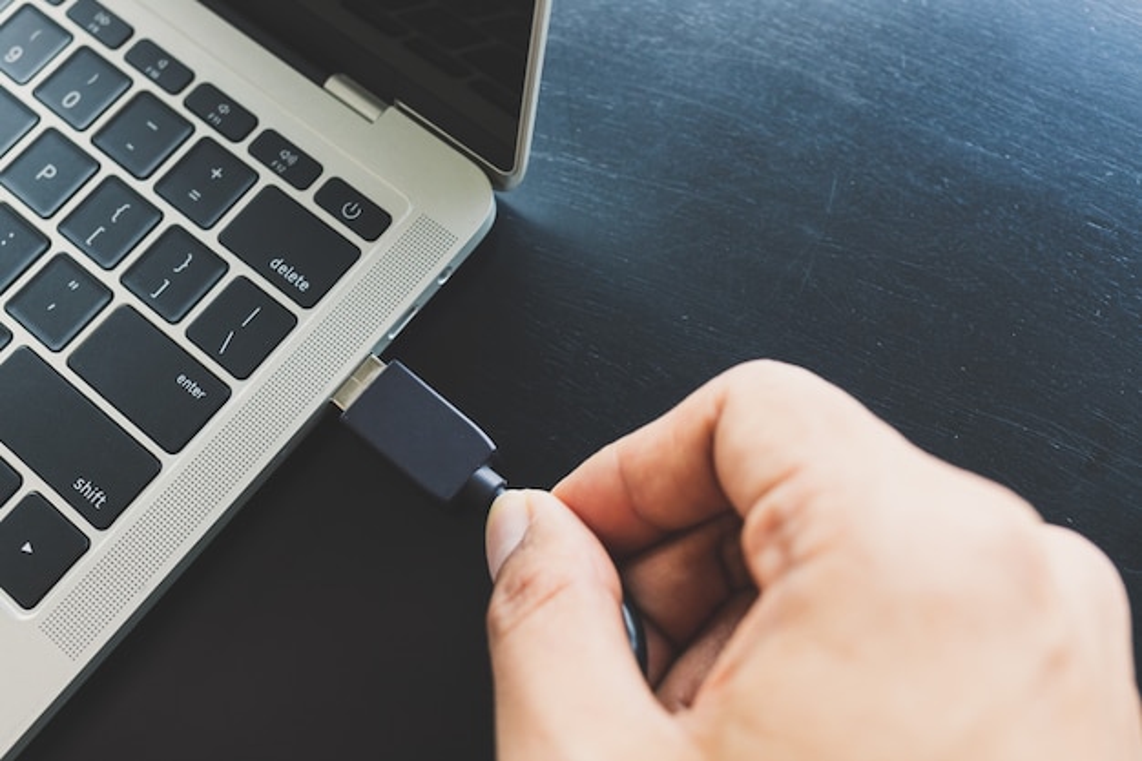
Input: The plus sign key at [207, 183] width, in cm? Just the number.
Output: 1.5
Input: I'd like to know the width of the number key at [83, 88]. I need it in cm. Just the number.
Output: 1.5
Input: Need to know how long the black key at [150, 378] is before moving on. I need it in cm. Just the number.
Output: 2.4
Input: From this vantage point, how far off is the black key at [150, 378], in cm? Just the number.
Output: 29.8
